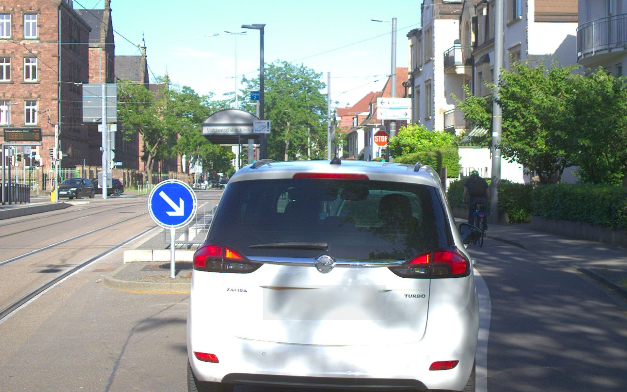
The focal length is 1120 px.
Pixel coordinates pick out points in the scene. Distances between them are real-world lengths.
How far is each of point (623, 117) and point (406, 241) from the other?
2317 centimetres

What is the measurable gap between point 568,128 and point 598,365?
21.2 m

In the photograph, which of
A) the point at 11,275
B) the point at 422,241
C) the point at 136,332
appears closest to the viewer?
the point at 422,241

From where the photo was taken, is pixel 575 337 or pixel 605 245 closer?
pixel 575 337

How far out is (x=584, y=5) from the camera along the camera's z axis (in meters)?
49.6

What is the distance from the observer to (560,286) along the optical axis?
53.4ft

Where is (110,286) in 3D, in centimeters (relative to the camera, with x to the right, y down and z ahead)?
(-275, 128, 1528)

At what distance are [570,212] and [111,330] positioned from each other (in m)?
19.0

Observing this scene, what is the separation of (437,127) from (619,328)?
58.3m

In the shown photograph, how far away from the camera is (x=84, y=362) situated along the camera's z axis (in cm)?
915

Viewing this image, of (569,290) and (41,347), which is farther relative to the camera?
(569,290)

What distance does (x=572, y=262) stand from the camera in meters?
20.7

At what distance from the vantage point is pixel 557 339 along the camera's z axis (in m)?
11.0

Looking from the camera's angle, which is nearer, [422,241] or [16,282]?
[422,241]

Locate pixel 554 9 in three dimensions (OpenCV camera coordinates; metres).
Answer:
(10.79, -8.01, 49.55)

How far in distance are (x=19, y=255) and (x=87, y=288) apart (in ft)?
21.6

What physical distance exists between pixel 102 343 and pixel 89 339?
0.47 m

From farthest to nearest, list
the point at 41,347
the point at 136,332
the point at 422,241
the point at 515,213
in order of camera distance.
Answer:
1. the point at 515,213
2. the point at 136,332
3. the point at 41,347
4. the point at 422,241

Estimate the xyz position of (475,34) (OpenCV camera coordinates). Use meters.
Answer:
(9.67, -9.21, 65.95)

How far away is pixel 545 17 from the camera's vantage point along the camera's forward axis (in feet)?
162

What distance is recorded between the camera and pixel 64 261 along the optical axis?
19656 millimetres

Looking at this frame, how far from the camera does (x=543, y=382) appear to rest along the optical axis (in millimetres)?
8795

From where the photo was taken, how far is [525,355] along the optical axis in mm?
10079
